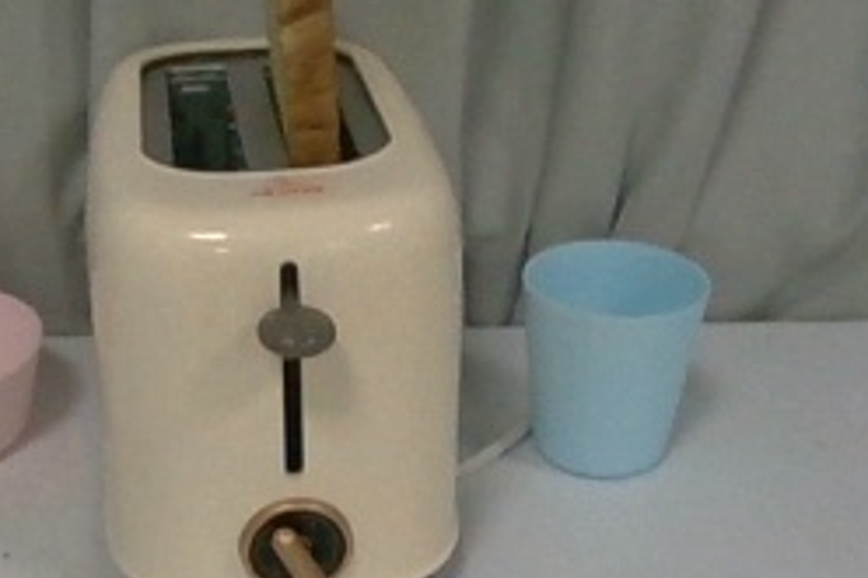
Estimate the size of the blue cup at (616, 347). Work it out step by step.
Real size: about 10.5 cm
Edge pixels: (616, 239), (616, 474)
Size in pixels = 474 - 239 = 235 px
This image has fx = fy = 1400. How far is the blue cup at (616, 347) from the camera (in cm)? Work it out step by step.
Distance from the camera = focal length * real size / size in pixels = 1400 * 10.5 / 235 = 62.6 cm
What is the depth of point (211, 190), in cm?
45.5
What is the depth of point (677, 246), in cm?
68.8
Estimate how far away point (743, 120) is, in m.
0.651
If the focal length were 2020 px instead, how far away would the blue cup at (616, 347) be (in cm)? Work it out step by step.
Distance from the camera = focal length * real size / size in pixels = 2020 * 10.5 / 235 = 90.3 cm
